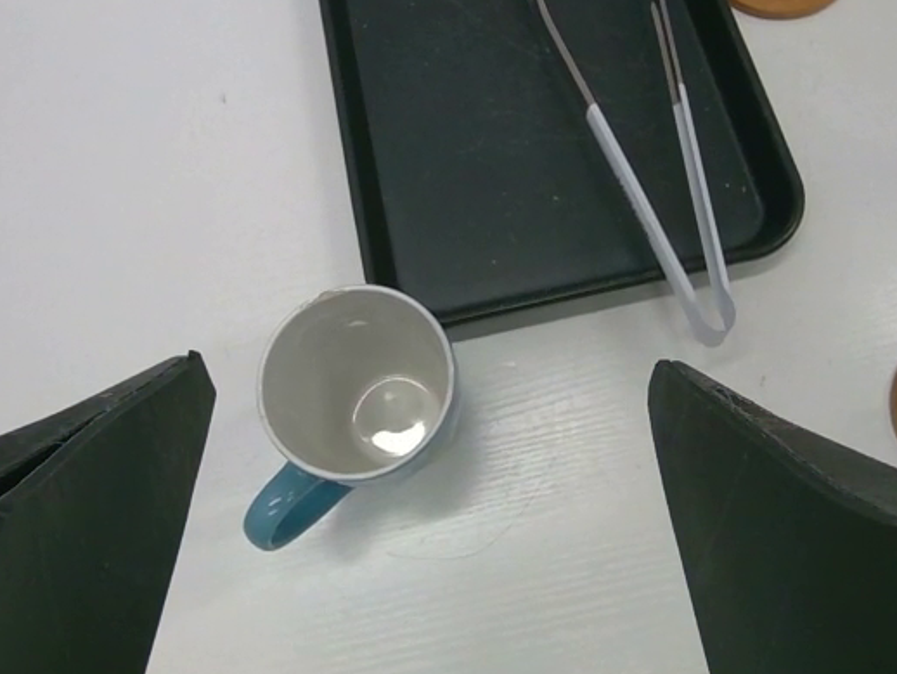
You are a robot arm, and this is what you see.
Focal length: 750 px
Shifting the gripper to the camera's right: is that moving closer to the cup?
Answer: no
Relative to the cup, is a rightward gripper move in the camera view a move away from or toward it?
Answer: away from
